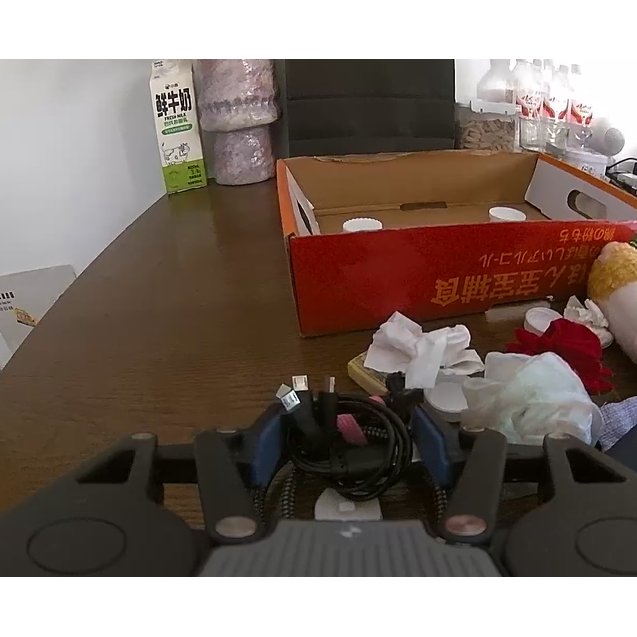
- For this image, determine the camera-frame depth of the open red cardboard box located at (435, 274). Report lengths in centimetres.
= 23.5
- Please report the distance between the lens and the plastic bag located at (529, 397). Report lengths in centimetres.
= 13.1
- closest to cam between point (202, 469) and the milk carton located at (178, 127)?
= point (202, 469)
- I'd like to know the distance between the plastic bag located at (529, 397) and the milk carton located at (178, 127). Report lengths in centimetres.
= 62.5
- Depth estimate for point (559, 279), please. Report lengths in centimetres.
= 25.0
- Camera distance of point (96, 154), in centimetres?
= 66.8
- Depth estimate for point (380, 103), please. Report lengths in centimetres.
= 51.6
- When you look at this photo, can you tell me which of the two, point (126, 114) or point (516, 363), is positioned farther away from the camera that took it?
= point (126, 114)
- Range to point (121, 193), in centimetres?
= 71.8
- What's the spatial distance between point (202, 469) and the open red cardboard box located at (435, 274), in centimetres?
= 19.3
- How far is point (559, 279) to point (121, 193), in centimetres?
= 78.9
